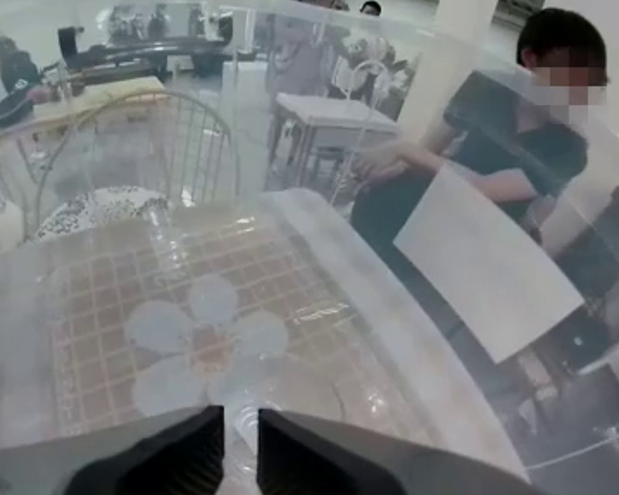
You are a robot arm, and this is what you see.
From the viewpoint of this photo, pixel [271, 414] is 0.091 m away.
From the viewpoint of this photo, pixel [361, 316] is 0.337 m away.
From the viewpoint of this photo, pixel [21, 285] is 0.205 m away.
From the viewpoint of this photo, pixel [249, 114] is 0.322 m away.
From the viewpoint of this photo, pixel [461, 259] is 0.225 m away.
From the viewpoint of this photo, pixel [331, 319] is 0.319 m away.
